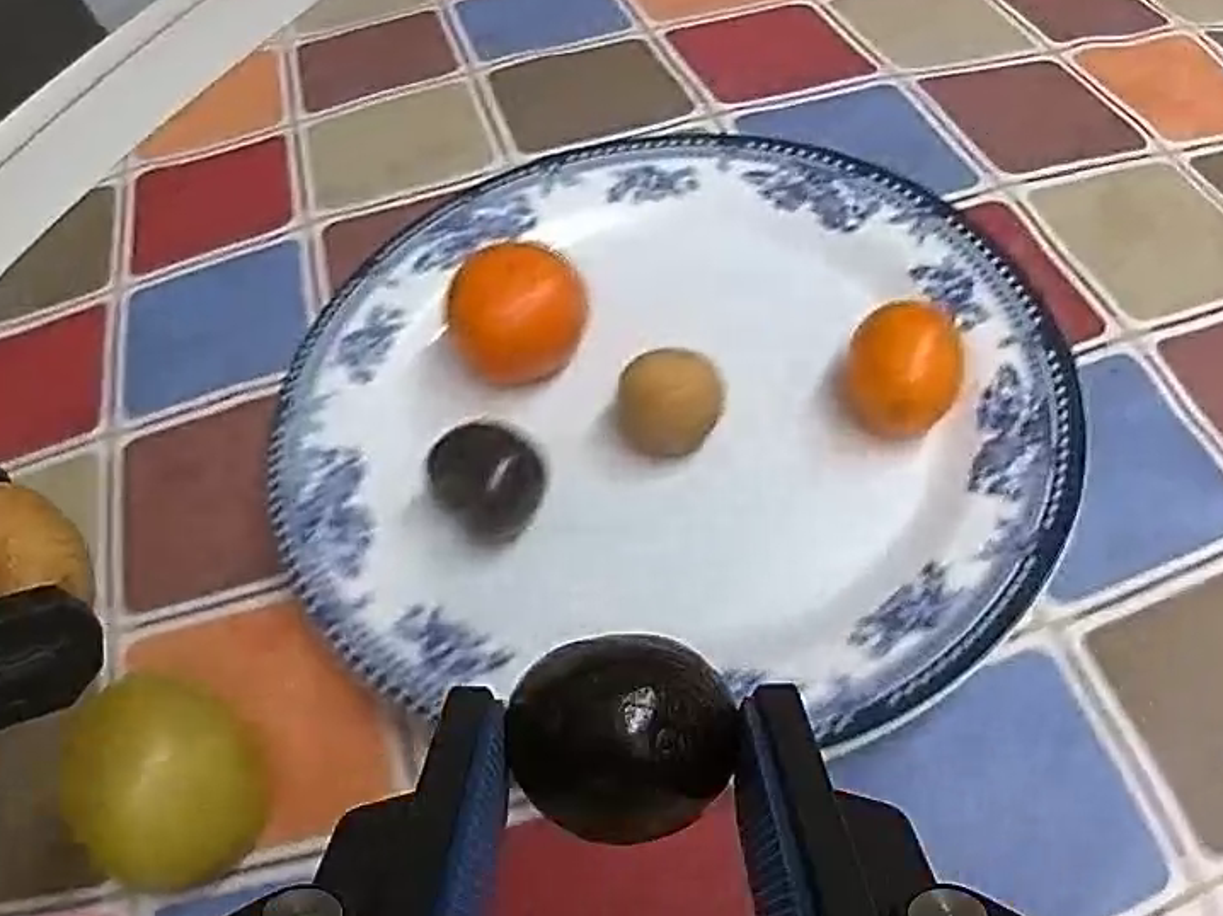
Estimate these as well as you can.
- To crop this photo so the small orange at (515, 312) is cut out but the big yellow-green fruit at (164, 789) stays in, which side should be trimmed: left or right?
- Right
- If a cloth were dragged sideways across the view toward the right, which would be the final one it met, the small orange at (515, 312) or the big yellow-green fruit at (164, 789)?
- The small orange
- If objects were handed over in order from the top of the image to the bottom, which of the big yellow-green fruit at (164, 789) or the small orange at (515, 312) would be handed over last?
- The big yellow-green fruit
